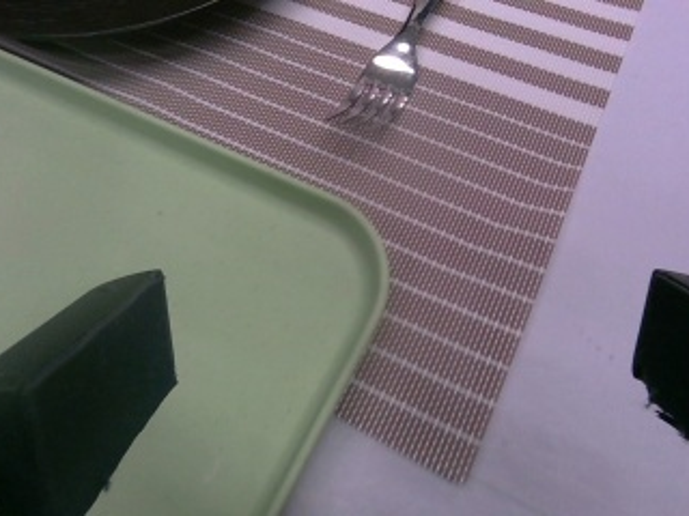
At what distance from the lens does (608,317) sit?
15.8cm

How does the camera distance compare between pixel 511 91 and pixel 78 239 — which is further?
pixel 511 91

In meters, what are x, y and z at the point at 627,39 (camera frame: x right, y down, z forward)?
(0.131, -0.101, 0.211)

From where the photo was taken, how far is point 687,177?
7.04 inches

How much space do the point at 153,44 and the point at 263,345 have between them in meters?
0.157

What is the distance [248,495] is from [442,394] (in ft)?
0.218

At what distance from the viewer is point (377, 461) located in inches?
5.66

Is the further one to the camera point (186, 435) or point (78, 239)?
point (78, 239)

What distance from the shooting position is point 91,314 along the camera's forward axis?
7.2 centimetres

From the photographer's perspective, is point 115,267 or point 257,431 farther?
point 115,267

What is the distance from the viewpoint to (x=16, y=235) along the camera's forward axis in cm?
18.1

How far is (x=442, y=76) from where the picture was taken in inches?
8.10

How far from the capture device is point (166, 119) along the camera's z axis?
20.2 cm

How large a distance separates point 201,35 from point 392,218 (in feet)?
0.434

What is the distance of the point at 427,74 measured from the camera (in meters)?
0.207

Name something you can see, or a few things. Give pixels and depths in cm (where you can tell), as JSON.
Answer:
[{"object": "silver metal fork", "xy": [384, 82], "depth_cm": 20.5}, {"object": "pale green plastic tray", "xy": [119, 248], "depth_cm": 17.6}, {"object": "brown-and-white striped woven placemat", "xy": [485, 216], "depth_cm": 17.7}, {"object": "dark round plate", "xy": [65, 18]}]

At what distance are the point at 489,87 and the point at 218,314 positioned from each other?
148 mm

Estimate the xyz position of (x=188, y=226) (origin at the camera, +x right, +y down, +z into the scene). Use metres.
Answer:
(-0.058, -0.012, 0.177)
